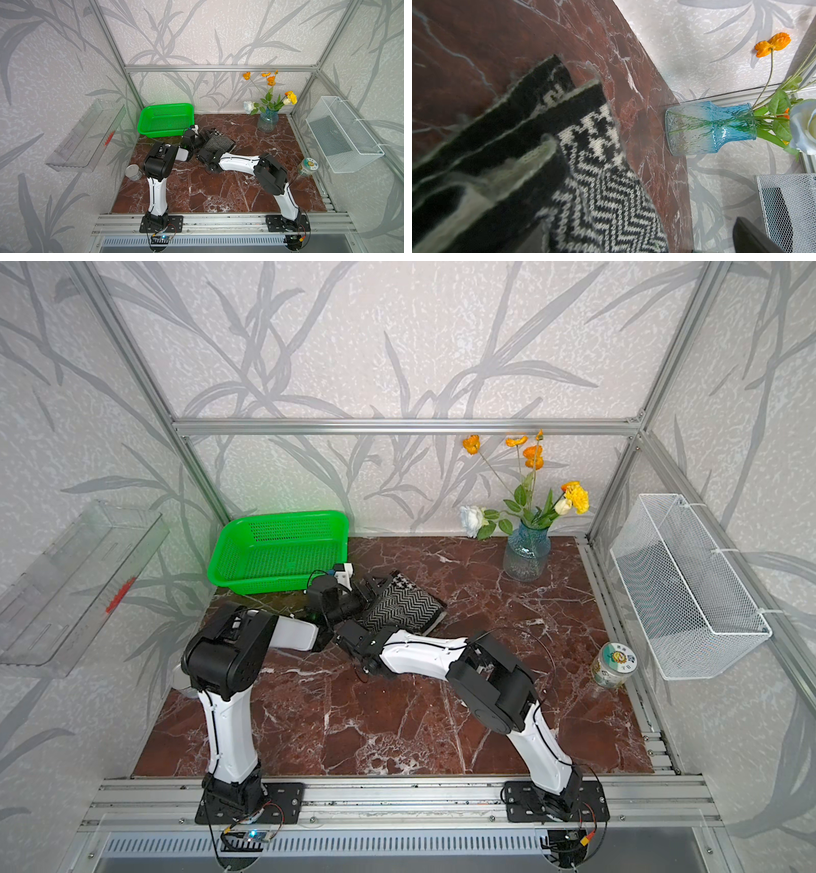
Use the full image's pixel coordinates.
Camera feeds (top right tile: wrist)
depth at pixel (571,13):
0.201 m
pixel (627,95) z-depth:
0.292 m
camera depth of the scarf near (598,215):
0.164 m
